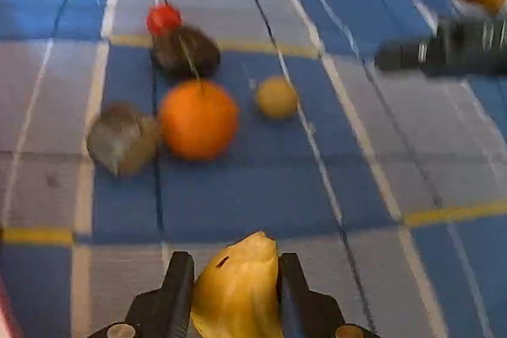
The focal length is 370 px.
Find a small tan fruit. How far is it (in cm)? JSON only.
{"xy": [277, 101], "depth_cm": 22.0}
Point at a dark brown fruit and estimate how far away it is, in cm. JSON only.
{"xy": [183, 51], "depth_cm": 22.4}
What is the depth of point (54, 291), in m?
0.138
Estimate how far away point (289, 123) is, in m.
0.232
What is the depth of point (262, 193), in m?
0.196
